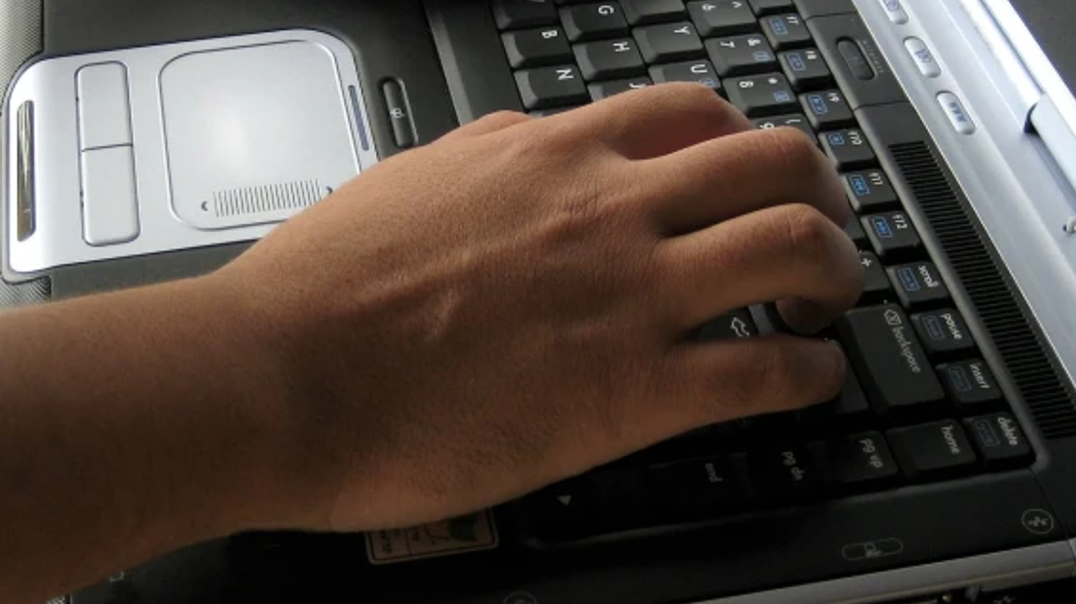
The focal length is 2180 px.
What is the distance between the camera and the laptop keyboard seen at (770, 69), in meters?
0.678
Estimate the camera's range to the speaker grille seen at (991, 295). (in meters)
0.624
